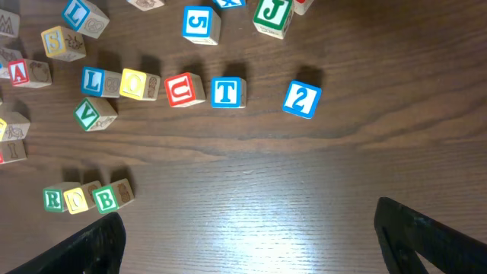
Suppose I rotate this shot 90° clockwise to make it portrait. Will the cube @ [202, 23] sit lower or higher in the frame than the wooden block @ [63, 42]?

lower

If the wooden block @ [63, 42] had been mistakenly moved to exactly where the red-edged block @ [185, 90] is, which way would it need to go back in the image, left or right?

left

